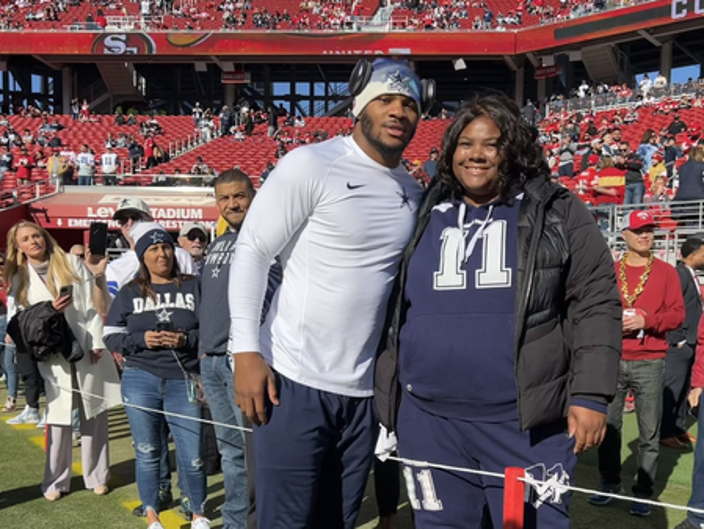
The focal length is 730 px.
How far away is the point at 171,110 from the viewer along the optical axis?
1535 inches

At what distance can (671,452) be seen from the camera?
5.53 m

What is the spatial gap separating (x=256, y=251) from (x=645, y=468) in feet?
10.5

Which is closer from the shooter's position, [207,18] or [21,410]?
[21,410]

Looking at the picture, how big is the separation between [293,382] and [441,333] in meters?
0.51

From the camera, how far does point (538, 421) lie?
2.11 meters

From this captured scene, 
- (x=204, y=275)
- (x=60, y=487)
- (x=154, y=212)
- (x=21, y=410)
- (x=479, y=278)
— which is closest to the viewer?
(x=479, y=278)

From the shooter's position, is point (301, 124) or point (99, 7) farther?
point (99, 7)

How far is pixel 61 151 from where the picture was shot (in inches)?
1054

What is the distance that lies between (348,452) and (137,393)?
5.98 ft

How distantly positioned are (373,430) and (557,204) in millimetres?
972

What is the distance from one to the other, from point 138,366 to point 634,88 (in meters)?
29.1

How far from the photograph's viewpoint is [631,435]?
602cm

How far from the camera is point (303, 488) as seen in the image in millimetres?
2365

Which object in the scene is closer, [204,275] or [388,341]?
[388,341]

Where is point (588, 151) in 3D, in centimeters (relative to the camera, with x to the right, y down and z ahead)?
(521, -249, 1591)

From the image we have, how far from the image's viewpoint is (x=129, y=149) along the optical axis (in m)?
26.4

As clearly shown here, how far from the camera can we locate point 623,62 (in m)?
30.6

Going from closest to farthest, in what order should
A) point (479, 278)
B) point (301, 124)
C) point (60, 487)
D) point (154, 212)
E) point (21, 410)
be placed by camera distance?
point (479, 278)
point (60, 487)
point (21, 410)
point (154, 212)
point (301, 124)

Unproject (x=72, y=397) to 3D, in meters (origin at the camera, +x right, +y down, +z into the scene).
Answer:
(-1.74, 0.83, 4.67)

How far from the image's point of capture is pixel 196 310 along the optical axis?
4006 millimetres

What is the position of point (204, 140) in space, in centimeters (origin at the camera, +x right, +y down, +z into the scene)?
(-593, -499, 2982)

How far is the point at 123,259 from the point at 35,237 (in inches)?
26.0
